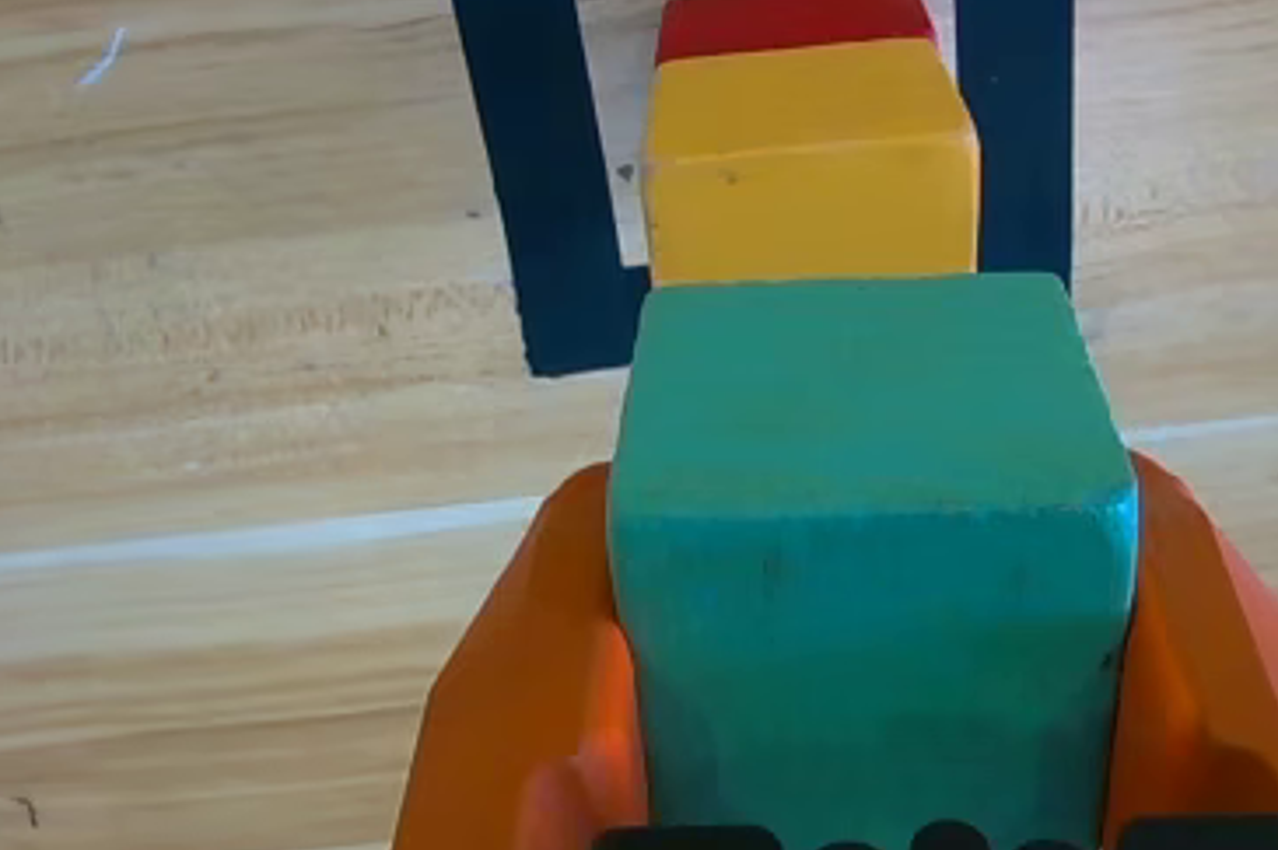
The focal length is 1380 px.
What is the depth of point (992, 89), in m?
0.235
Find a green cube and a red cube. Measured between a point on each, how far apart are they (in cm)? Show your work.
Green cube: pixel (866, 533), depth ≈ 10.5 cm
Red cube: pixel (796, 12), depth ≈ 20.7 cm
Offset in the image plane ≈ 7.1 cm
Depth offset = 20.7 - 10.5 = 10.2 cm
Total distance = √(offset in the image plane² + depth offset²) = √(7.1² + 10.2²) = 12.4 cm
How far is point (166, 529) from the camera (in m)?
0.276
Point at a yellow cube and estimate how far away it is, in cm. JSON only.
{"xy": [814, 162], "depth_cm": 15.6}
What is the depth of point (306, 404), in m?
0.262
